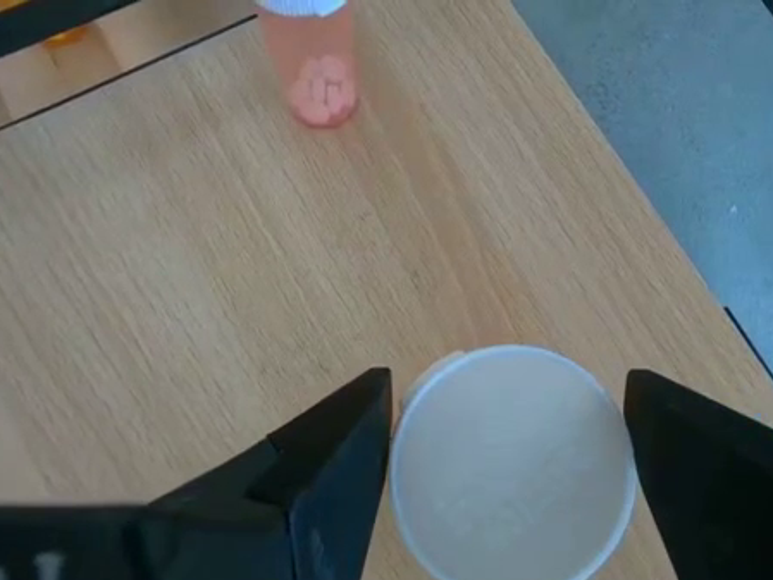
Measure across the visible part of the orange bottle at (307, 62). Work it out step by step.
Physical span ≈ 2.1 cm
Edge pixels: (275, 65), (354, 58)
Span in pixels = √((354 - 275)² + (65 - 58)²) = 79 px
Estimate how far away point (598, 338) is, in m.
0.168
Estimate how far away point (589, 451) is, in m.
0.097
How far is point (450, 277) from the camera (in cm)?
16.8
